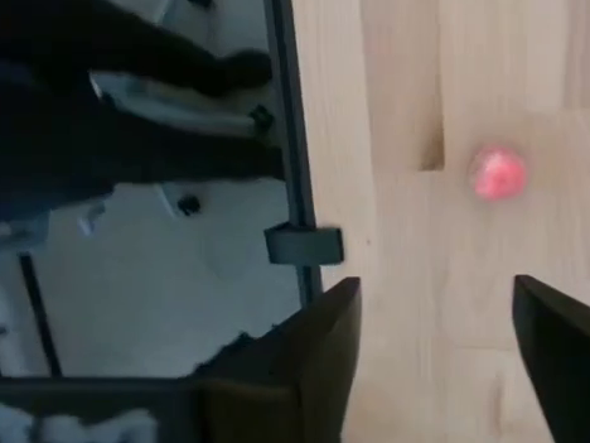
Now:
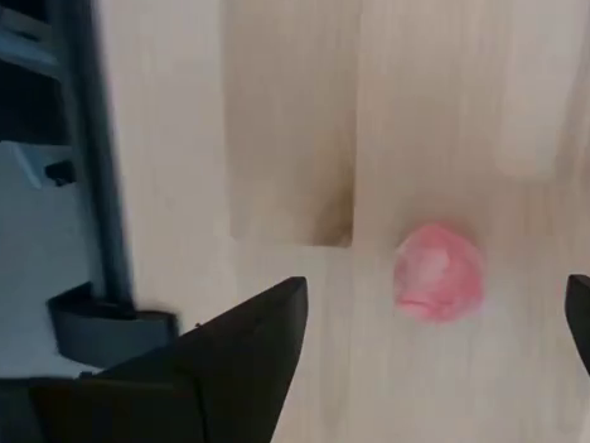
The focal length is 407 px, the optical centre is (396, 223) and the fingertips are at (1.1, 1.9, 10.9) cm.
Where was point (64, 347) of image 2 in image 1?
[273, 258]
